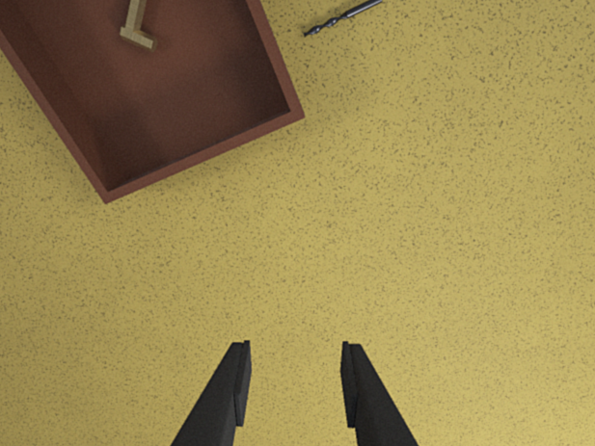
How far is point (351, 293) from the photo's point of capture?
12.19 inches

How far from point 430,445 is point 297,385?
17.5 cm

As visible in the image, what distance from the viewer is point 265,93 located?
24.2cm

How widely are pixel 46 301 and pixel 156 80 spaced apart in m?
0.227

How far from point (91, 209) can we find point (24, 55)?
0.114 metres

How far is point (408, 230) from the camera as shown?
28.6cm

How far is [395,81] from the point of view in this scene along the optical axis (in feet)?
0.794

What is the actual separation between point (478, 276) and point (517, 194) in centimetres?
7.7

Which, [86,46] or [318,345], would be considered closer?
[86,46]

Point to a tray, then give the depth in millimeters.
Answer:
(144, 91), 241 millimeters

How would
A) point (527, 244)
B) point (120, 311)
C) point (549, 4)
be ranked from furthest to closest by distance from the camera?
point (120, 311) > point (527, 244) > point (549, 4)

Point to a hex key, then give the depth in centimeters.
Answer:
(134, 24), 21.8 centimeters

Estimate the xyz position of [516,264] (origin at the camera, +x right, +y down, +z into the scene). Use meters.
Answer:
(0.188, 0.036, 0.298)

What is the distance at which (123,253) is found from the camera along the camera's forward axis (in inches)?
11.58

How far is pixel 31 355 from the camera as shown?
338mm

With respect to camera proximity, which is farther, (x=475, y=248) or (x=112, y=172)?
(x=475, y=248)

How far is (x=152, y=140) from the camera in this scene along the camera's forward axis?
25.4cm

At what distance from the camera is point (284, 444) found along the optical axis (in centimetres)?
38.8

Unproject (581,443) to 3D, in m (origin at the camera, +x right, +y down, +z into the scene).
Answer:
(0.317, 0.247, 0.387)
